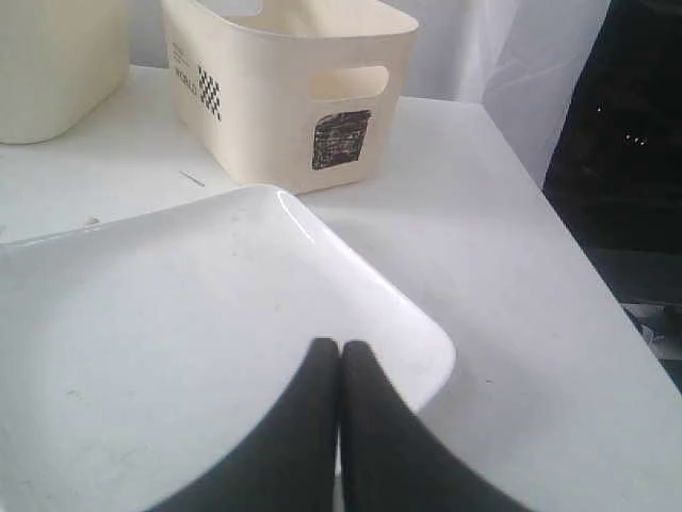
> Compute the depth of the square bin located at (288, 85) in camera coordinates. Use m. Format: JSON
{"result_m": 0.392}
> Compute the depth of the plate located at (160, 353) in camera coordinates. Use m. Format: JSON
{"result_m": 0.323}
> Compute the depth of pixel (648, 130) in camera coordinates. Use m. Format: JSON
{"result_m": 1.065}
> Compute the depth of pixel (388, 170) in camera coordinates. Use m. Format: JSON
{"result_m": 0.564}
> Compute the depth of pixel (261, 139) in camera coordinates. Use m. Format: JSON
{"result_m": 0.426}
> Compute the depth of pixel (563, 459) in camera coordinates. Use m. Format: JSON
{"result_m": 0.301}
